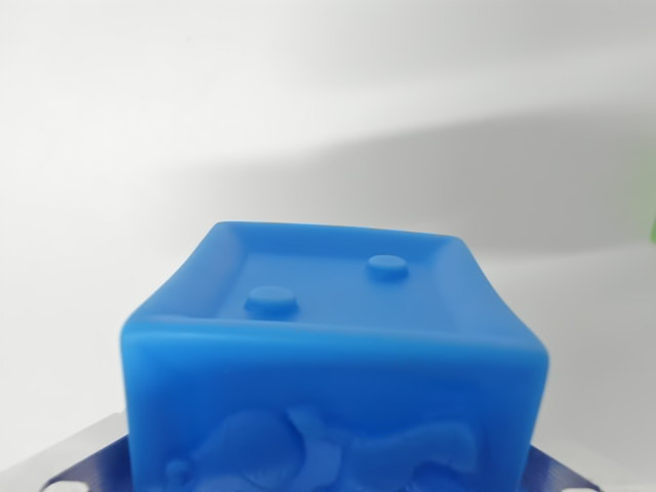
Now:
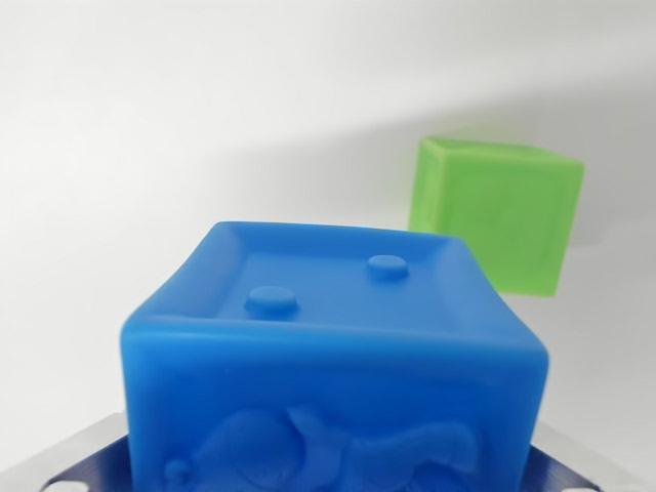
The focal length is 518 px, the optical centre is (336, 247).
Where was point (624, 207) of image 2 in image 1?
out of view
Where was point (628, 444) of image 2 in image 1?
out of view
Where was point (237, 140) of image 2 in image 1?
[484, 109]
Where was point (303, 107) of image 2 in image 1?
[567, 74]
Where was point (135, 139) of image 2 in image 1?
[372, 103]
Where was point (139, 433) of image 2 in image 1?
on the gripper
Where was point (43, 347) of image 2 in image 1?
hidden
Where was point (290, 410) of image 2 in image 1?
moved
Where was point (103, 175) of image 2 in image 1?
[328, 143]
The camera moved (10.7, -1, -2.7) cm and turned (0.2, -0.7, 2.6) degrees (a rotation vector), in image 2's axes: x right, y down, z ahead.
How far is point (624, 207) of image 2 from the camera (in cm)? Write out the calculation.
In image 1: out of view, so can't triangulate
Estimated depth ≈ 25.0 cm
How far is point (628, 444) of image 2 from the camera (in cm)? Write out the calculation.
In image 1: out of view, so can't triangulate
Estimated depth ≈ 28.7 cm
